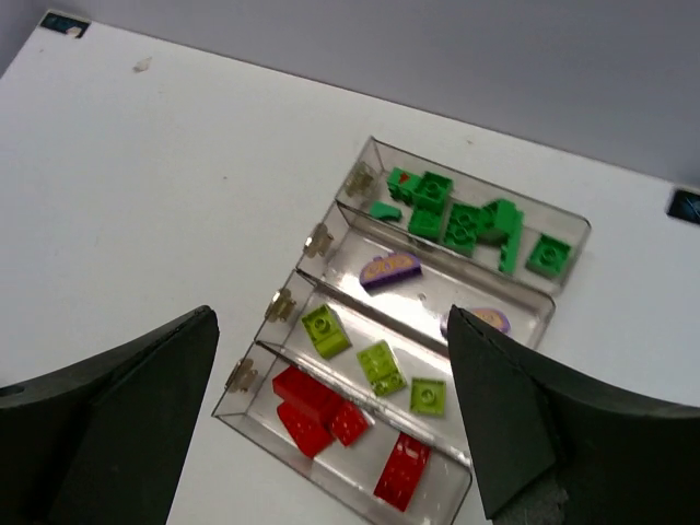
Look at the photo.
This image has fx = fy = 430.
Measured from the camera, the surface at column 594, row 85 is 37 centimeters away.
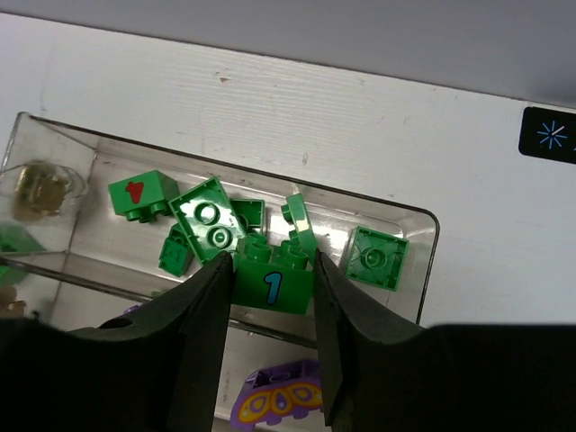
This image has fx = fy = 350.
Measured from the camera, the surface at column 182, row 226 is 20 centimeters away.
